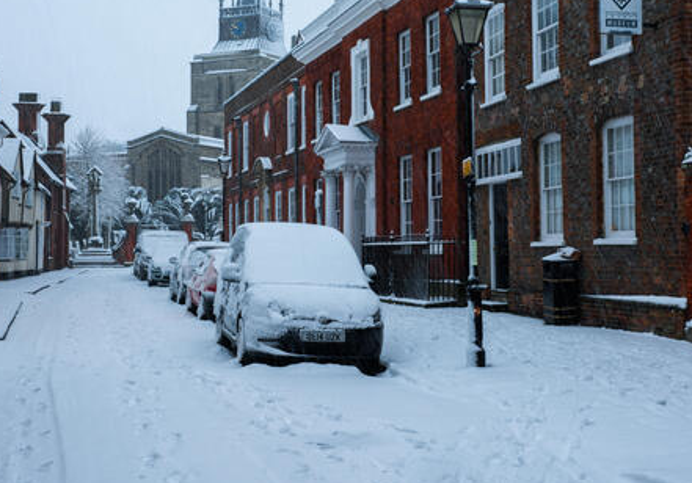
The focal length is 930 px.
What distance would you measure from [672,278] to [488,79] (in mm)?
8111

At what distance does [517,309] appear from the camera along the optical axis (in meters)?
18.1

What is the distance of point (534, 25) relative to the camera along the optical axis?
17690 mm

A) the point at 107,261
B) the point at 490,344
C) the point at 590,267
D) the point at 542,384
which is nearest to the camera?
the point at 542,384

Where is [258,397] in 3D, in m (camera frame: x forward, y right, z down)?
(8.95, -0.83, 1.48)

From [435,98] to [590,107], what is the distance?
7.11 m

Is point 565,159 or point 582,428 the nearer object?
point 582,428

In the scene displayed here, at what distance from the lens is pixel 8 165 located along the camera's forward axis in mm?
43109

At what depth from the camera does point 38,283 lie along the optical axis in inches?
1422

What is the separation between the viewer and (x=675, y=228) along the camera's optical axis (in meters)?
13.2

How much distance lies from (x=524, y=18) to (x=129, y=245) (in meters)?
49.7

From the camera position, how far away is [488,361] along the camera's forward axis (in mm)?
11124

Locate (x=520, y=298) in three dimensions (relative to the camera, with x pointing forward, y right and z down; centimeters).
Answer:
(1801, 339, 111)

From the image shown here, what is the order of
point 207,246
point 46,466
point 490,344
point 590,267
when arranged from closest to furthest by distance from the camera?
point 46,466 < point 490,344 < point 590,267 < point 207,246

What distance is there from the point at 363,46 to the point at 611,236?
544 inches

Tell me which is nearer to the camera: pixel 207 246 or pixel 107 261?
pixel 207 246

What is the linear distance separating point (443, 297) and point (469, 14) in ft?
34.7

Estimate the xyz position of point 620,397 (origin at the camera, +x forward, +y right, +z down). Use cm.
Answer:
(857, 254, 144)

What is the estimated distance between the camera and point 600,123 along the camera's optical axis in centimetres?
1537

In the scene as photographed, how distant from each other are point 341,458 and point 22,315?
48.7ft

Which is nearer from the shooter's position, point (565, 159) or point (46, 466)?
point (46, 466)

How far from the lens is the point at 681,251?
510 inches

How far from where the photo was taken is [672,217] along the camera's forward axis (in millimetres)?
13240
